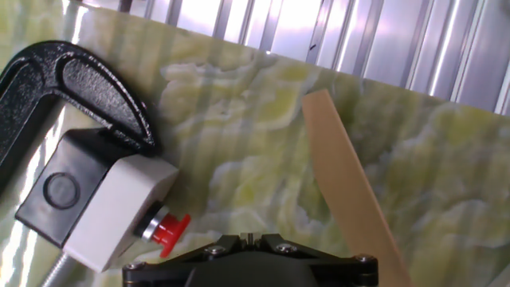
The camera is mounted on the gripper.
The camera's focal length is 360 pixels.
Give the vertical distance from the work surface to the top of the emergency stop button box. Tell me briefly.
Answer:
It reaches 0.071 m.
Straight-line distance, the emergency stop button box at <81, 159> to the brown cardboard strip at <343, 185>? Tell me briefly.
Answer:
The distance is about 0.174 m.
